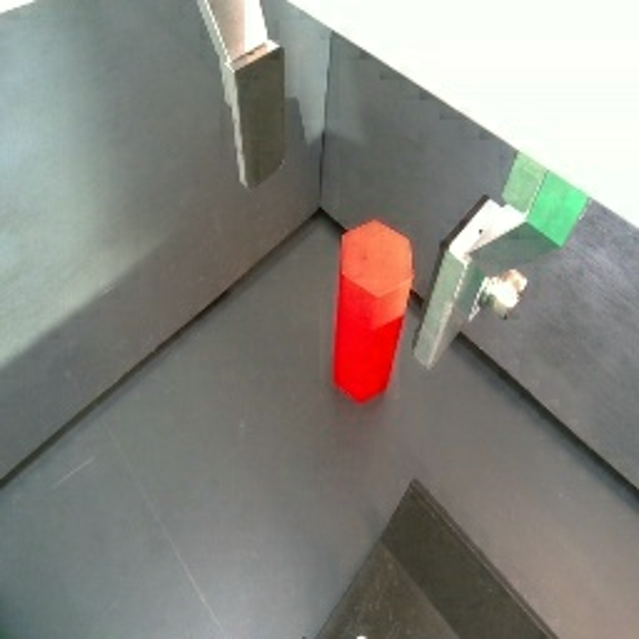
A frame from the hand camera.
### Range to the surface at [38, 463] (centimeters)? Roughly is fine.
29 cm.

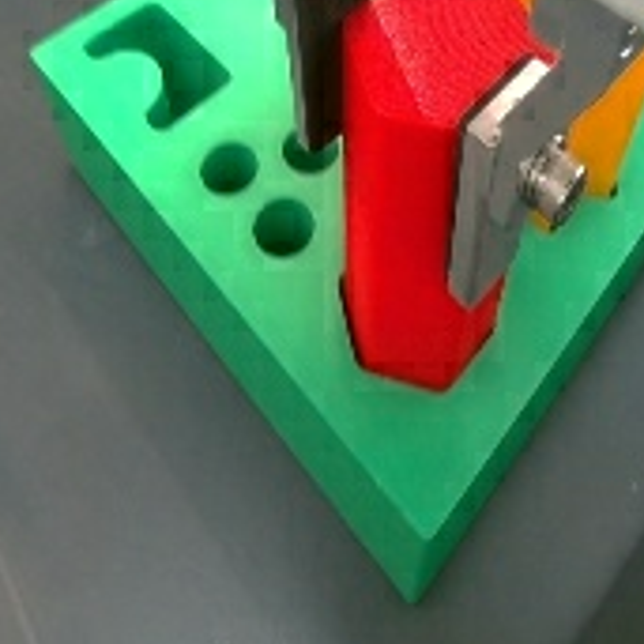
### Range to the surface at [99, 43] (centimeters)? Roughly is fine.
27 cm.

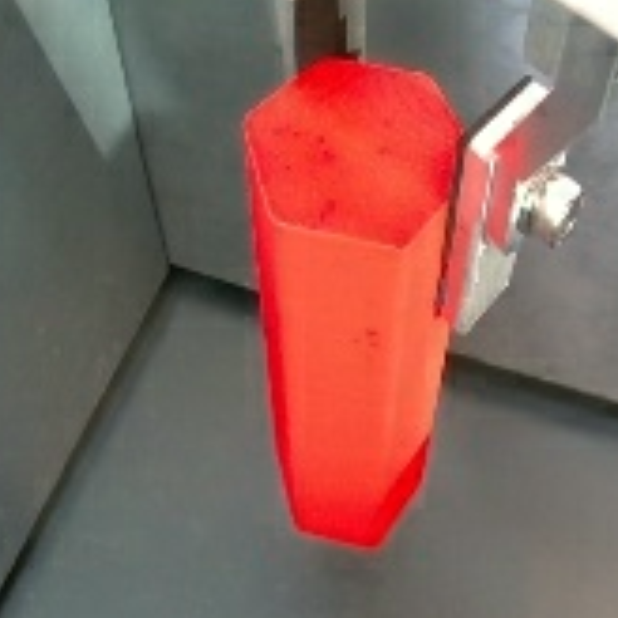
### Range to the surface at [254, 476] (centimeters)? Roughly is fine.
26 cm.

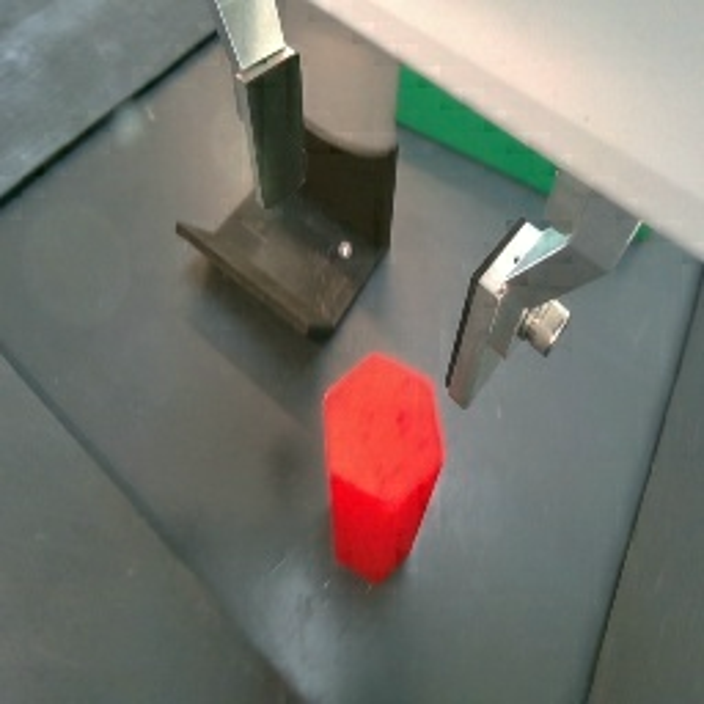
### Range to the surface at [631, 331] (centimeters)? Roughly is fine.
31 cm.

